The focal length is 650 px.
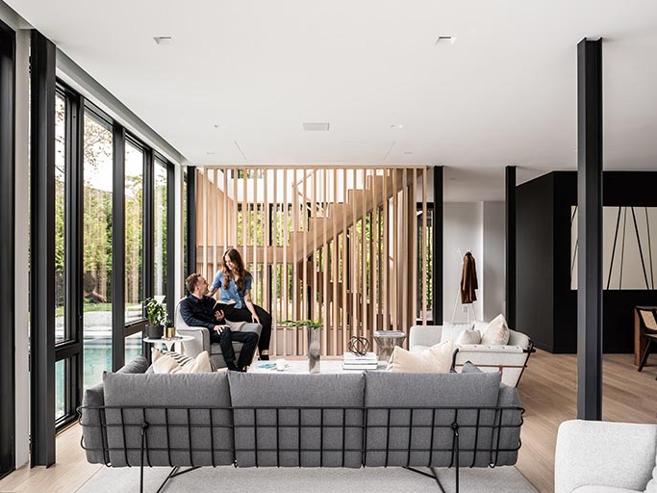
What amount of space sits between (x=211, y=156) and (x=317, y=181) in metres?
1.75

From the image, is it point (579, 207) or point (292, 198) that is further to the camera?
point (292, 198)

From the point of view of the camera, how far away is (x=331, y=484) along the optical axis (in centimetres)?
365

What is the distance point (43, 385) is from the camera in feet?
12.9

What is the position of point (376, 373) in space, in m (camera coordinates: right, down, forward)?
(0.24, 0.64, 3.33)

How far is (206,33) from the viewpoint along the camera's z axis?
12.8ft

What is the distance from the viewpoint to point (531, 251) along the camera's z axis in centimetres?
1040

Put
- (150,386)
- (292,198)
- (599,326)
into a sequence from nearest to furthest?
1. (150,386)
2. (599,326)
3. (292,198)

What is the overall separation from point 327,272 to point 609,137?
382 centimetres

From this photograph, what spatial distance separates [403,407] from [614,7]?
7.79 ft

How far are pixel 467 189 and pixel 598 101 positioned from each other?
25.7ft

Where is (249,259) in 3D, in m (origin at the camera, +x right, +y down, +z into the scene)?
(-1.09, 0.18, 9.01)

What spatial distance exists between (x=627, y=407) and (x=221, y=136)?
472 cm

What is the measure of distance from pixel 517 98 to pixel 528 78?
0.59 metres

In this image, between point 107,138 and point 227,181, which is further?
point 227,181

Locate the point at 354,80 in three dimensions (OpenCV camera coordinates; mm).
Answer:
(193, -1238, 4895)

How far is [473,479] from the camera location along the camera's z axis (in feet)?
12.4

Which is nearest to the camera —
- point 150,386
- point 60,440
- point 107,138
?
point 150,386

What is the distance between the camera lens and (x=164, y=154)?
7857 millimetres

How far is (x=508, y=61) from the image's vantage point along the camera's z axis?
174 inches

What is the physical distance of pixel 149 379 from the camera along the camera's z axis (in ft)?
10.6

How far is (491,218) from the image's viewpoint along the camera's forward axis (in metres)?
13.9
